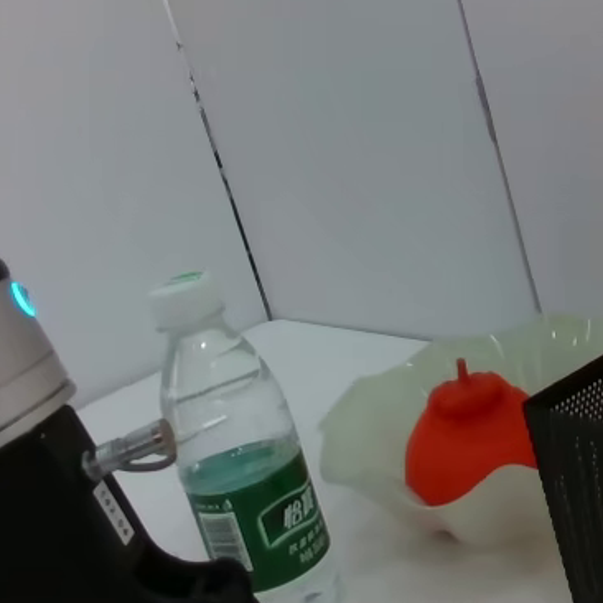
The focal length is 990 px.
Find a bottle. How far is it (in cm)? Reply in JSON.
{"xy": [241, 465], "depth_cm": 46.5}
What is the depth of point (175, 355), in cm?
47.0
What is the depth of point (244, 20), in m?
0.879
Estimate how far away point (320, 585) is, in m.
0.487
